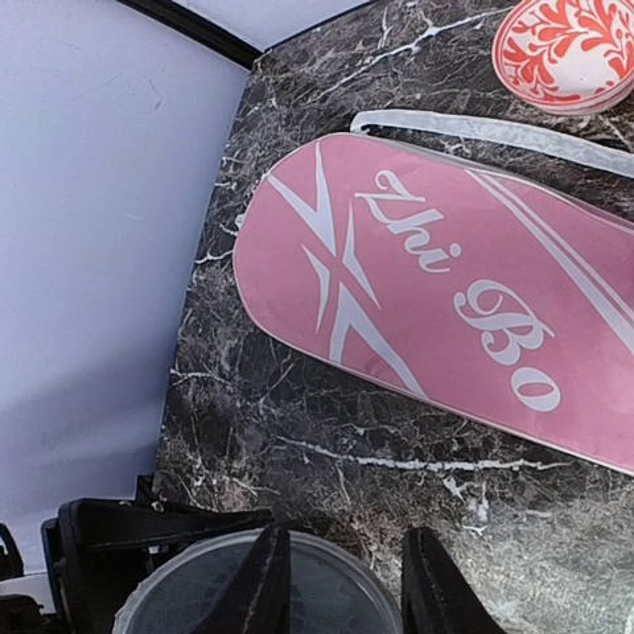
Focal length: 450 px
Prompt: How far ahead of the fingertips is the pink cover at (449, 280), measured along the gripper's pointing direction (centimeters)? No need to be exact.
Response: The along-axis distance from the fingertips to the pink cover at (449, 280) works out to 25 centimeters.

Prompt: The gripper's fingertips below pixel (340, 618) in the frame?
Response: No.

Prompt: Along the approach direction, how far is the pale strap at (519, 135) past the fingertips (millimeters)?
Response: The fingertips would draw level with the pale strap at (519, 135) after a forward move of 276 millimeters.

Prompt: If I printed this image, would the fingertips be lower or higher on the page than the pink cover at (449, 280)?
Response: The fingertips are lower in the image.

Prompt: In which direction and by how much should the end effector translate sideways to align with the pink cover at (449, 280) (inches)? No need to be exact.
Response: With respect to the gripper tips, the lateral displacement of the pink cover at (449, 280) is 3 inches to the right.

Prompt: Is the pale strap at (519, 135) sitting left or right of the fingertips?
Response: The side of the gripper that the pale strap at (519, 135) is on is the right.

